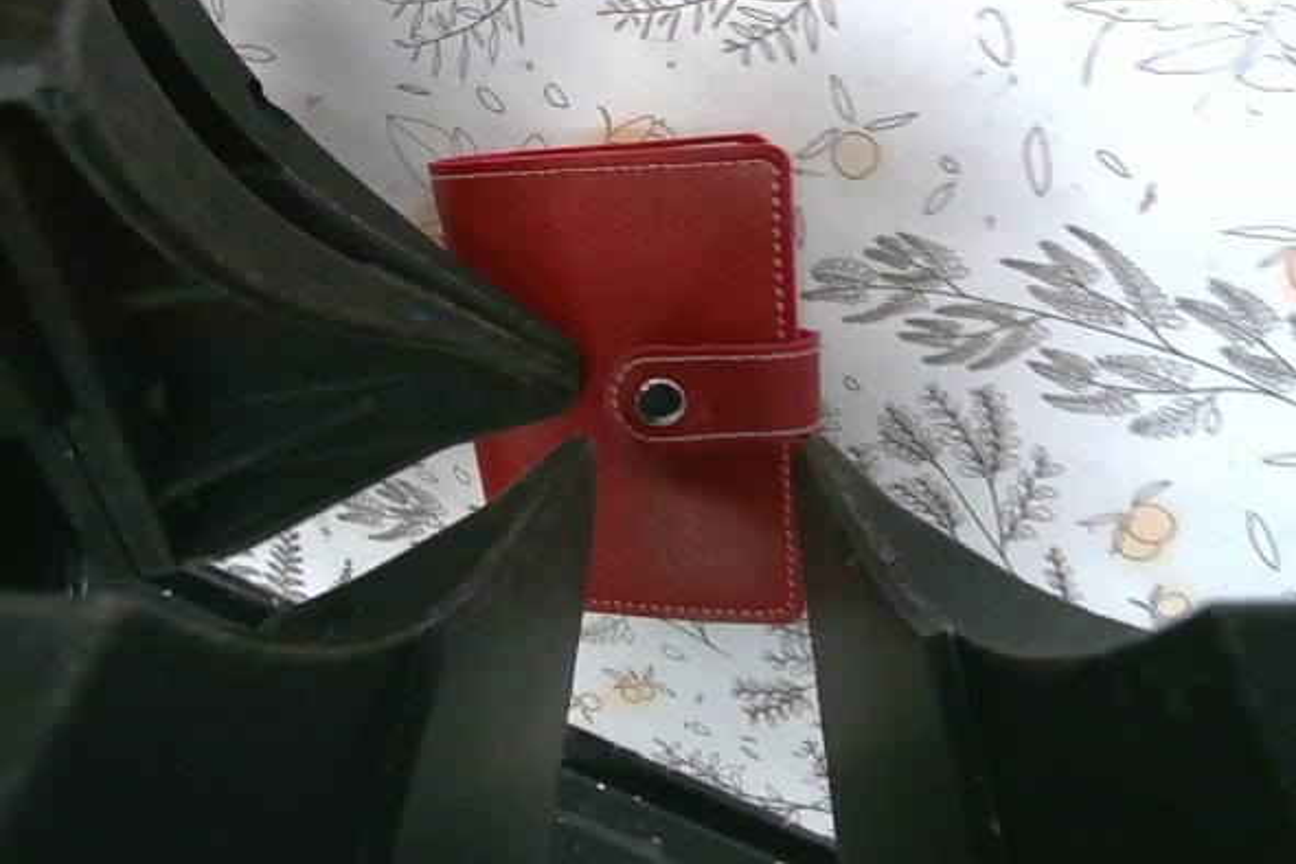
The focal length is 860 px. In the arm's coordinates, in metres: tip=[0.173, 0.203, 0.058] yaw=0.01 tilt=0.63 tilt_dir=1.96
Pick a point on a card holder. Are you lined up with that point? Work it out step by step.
Card holder: at (650, 248)
Going straight down, the gripper lands at: (734, 402)
Error right in the picture ≈ -0.019 m
Error up in the picture ≈ 0.031 m
Picture right, in the arm's axes = (cos(yaw), sin(yaw)) = (cos(0.01), sin(0.01)) = (1.000, 0.010)
Picture up, in the arm's axes = (-sin(yaw), cos(yaw)) = (-0.010, 1.000)
Move = error right × picture right + error up × picture up = -0.019 × (1.000, 0.010) + 0.031 × (-0.010, 1.000) = (-0.019, 0.031) m
Goal = tip + move = (0.173, 0.203) + (-0.019, 0.031) = (0.154, 0.234) m
Length of the move = √((-0.019)² + 0.031²) = 0.036 m
Lined up (within 0.02 m)? 0.036 ≥ 0.02, so no
